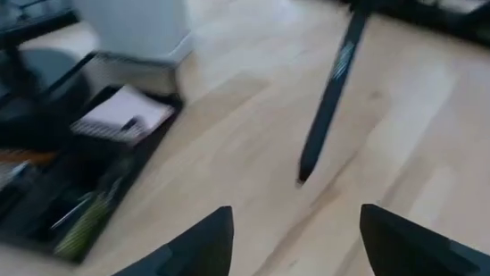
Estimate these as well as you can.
Prompt: fingers -> the organizer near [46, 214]: lateral, vertical, depth?
Response: 18.7 centimeters left, then 6.1 centimeters down, then 10.3 centimeters forward.

